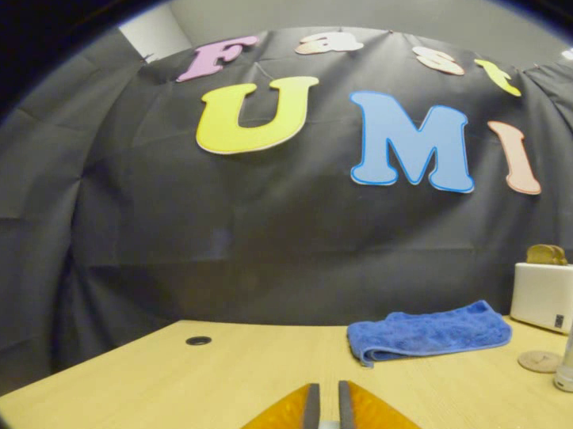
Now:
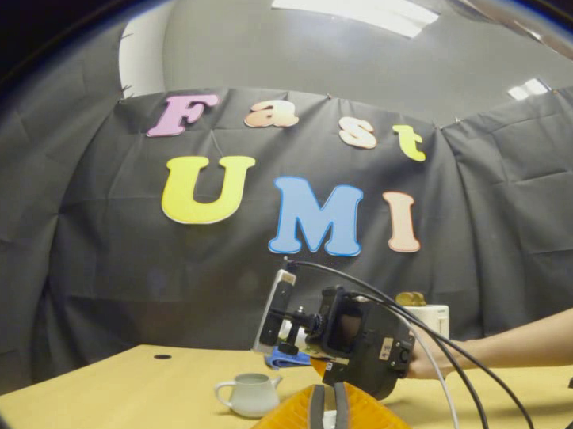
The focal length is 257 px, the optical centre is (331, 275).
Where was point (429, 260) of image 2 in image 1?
[552, 208]
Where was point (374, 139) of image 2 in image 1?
[459, 68]
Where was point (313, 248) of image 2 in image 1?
[414, 179]
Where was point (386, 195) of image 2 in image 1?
[492, 125]
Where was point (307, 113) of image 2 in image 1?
[371, 41]
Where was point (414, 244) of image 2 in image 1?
[536, 186]
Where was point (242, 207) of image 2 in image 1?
[308, 129]
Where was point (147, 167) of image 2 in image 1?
[178, 107]
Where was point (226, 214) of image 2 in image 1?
[286, 135]
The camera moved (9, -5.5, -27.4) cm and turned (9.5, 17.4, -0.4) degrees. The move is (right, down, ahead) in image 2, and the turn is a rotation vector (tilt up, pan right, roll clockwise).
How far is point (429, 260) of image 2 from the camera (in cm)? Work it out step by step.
Same point in image 1: (552, 208)
Lens distortion: too large to triangulate
Depth by eye ≈ 110.0 cm
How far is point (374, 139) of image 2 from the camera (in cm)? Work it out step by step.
Same point in image 1: (459, 68)
Lens distortion: too large to triangulate
Depth by eye ≈ 111.3 cm
